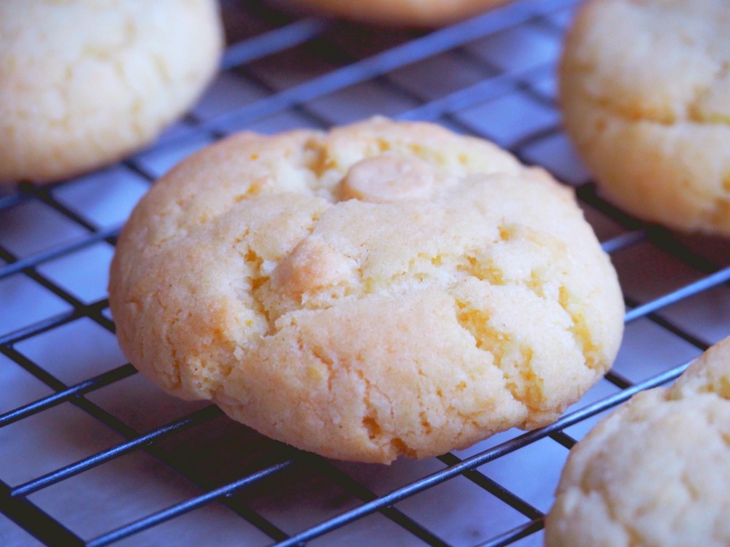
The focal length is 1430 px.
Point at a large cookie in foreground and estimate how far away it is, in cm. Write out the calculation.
Location: (365, 289)
Endpoints: (113, 268), (620, 311)
Size in the image = sqrt((620 - 113)^2 + (311 - 268)^2) = 509 px
Physical size ≈ 6.9 cm
Depth = focal length * physical size / size in the image = 1430 * 6.9 / 509 = 19.4 cm
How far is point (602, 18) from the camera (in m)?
0.248
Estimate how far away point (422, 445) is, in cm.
18.5
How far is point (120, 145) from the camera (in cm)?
24.5
